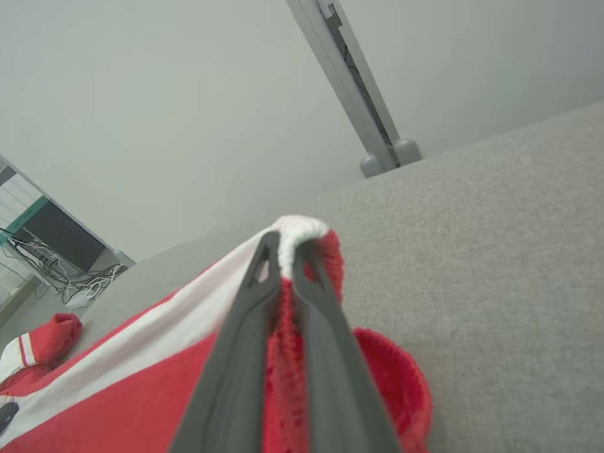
From the viewpoint of this photo, the spot at (275, 54) is 53.7 cm away.
Between the spot at (374, 212) and the spot at (332, 320), the one more in the foreground is the spot at (332, 320).
The spot at (472, 74) lies at roughly 50.0 cm from the camera.
Straight-line distance, the spot at (472, 74) to the spot at (101, 327): 66.7 cm.
The distance from the camera to the spot at (120, 86) comes out to 64.1 cm.
As far as I can tell, the spot at (101, 327) is 42.1 cm from the camera.
